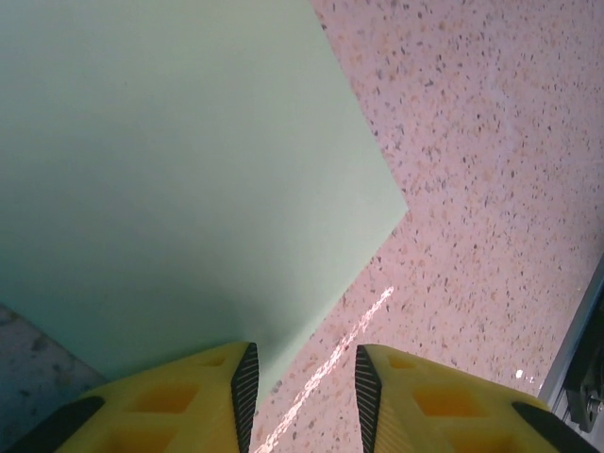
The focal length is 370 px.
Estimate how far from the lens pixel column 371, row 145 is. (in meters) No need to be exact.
0.12 meters
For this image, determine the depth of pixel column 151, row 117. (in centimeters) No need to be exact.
8 centimeters
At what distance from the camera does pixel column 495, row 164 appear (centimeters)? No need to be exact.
17 centimeters
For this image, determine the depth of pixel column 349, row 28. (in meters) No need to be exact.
0.11 meters
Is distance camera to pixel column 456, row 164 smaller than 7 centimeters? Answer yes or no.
no
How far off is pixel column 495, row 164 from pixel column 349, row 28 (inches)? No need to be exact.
4 inches
